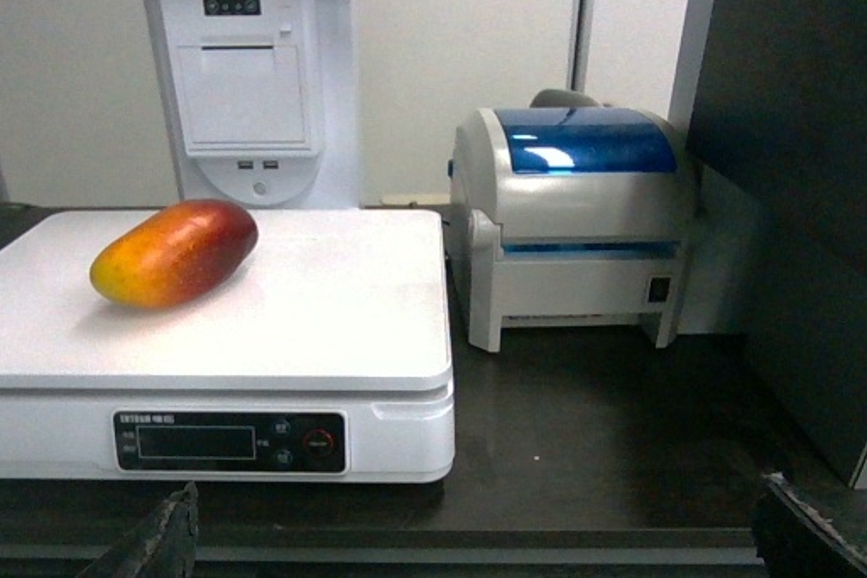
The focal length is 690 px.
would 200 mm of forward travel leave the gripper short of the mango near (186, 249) yes
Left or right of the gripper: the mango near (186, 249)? left
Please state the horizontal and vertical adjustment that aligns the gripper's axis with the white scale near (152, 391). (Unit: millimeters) 153 left / 137 down
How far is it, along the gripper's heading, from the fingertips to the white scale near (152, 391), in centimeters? 24.1
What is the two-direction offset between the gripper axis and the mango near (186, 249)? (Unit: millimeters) 150 left / 85 down
